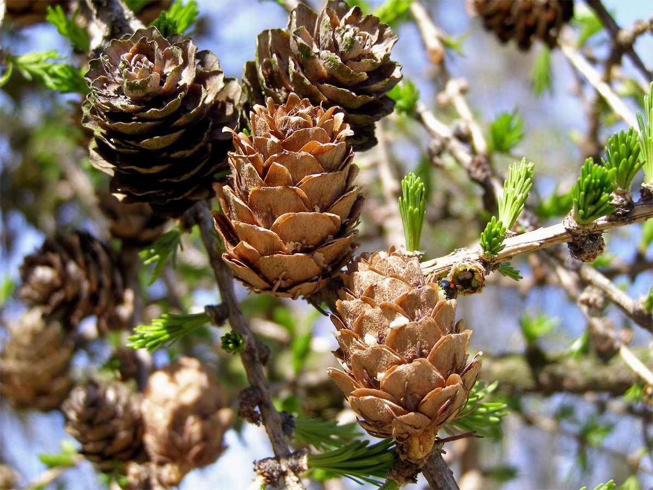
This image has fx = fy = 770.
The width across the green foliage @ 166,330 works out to 6mm.
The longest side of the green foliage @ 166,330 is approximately 16mm.
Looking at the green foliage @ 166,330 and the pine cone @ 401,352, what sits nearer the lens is the pine cone.
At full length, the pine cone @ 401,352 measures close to 32mm.
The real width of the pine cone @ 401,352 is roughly 22mm.
